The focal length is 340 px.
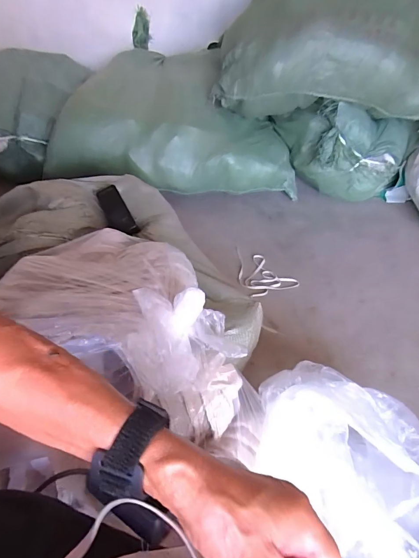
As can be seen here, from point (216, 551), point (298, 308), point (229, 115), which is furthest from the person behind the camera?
point (229, 115)

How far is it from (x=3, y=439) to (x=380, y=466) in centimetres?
58.8

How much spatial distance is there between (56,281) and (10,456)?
0.26 meters

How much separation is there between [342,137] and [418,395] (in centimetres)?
88.0

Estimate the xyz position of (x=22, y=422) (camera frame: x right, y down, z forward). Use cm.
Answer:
(-12.7, 9.8, 23.0)

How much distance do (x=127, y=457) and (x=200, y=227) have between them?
1098 mm

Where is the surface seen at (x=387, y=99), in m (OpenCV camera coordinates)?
(0.574, -0.576, 1.135)

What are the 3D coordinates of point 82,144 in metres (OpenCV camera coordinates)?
(-0.460, -0.483, 1.266)

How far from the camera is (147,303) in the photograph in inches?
17.31

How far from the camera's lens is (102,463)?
21.2 centimetres

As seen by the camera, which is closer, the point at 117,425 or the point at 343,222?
the point at 117,425

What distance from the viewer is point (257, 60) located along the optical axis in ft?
3.88

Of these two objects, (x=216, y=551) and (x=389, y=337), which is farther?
(x=389, y=337)

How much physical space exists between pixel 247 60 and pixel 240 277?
762 mm

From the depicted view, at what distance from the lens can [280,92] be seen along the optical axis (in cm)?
121.3

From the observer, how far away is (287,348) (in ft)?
2.79

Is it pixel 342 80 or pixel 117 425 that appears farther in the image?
pixel 342 80

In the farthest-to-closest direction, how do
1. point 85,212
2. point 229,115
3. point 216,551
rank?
point 229,115 → point 85,212 → point 216,551

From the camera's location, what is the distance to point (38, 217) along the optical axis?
74.1 centimetres

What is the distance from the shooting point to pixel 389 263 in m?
1.06

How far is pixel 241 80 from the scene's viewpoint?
121.0 centimetres

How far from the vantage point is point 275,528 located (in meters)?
0.19

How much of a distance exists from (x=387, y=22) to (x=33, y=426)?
52.67 inches
